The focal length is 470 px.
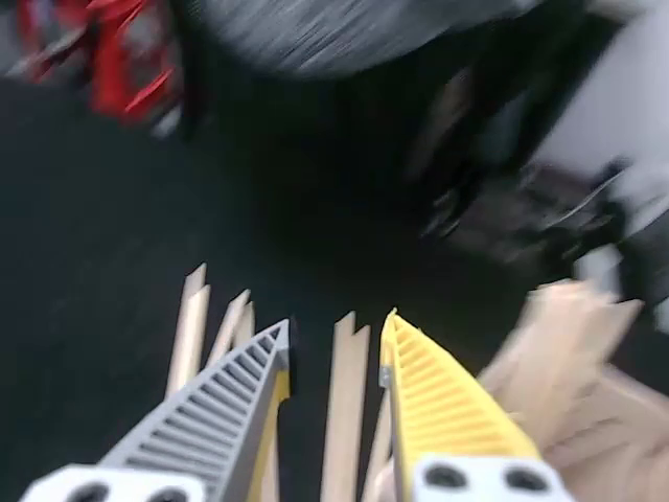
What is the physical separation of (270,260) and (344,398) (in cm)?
13.1

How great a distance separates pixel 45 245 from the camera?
37.5 centimetres

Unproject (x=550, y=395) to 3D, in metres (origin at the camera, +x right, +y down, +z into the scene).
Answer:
(0.097, 0.064, 0.203)

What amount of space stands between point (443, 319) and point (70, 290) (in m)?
0.30

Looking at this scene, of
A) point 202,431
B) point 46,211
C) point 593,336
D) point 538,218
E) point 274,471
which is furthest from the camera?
point 538,218

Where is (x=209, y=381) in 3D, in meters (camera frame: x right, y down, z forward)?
(-0.025, 0.030, 0.103)

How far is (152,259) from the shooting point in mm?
386

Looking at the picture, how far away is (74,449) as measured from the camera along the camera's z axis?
0.30m

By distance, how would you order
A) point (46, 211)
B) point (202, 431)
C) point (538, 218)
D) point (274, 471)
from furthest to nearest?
point (538, 218) → point (46, 211) → point (274, 471) → point (202, 431)

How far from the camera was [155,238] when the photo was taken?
39.8 centimetres

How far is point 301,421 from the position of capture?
0.33 meters

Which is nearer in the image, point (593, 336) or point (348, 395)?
point (593, 336)

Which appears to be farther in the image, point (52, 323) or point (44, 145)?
point (44, 145)

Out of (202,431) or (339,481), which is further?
(339,481)

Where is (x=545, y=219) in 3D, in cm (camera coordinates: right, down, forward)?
(68.1, -7.9, 146.3)

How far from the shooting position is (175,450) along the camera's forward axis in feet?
0.27

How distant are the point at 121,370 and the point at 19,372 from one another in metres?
0.06

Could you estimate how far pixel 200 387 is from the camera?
101mm

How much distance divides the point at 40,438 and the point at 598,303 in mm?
321

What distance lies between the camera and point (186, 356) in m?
0.34

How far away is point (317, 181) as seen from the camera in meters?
0.48

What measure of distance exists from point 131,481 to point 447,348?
0.35 metres

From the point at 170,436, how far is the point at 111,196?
374mm
